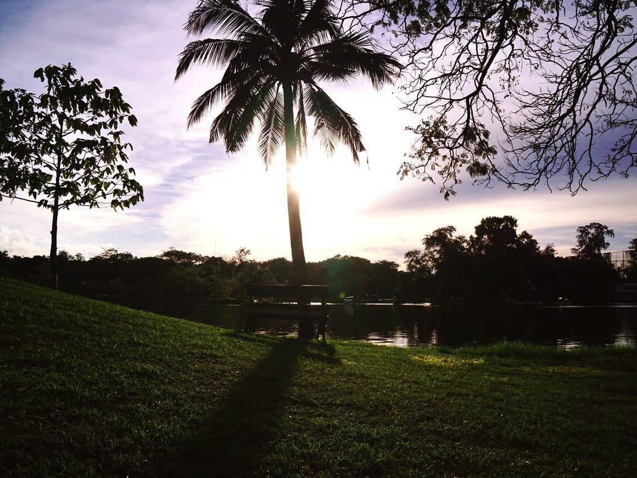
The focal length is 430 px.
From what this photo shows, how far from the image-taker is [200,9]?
13.2 m

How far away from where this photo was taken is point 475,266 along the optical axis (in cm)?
6317

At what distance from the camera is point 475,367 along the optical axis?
8.67m

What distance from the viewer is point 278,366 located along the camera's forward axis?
6.74 meters

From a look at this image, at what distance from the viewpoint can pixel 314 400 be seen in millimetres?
5173

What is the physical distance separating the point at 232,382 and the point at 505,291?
62.1 meters

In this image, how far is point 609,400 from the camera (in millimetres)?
5919

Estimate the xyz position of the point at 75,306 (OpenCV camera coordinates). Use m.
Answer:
(-4.53, 1.27, 8.03)

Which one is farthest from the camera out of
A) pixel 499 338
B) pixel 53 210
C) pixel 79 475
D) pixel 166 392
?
pixel 499 338

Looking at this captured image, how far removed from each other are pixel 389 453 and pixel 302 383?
7.29 feet

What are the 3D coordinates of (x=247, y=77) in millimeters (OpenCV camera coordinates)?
(-2208, -5036, 13283)

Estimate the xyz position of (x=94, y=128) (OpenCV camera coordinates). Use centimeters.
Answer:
(-417, -207, 802)

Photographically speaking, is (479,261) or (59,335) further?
(479,261)

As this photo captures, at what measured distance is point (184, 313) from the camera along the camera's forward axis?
33716 mm

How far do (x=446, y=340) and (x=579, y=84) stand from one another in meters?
15.3

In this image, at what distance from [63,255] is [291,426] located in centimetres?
6953

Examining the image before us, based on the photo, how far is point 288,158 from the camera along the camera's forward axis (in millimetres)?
13249

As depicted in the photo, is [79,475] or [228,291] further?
[228,291]

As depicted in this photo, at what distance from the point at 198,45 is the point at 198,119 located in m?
2.32

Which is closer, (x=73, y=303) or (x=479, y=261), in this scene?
(x=73, y=303)

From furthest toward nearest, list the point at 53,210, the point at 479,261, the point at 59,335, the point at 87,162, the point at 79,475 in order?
the point at 479,261
the point at 53,210
the point at 87,162
the point at 59,335
the point at 79,475

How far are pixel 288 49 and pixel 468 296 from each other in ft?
187

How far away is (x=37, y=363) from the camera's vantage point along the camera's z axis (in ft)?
16.2
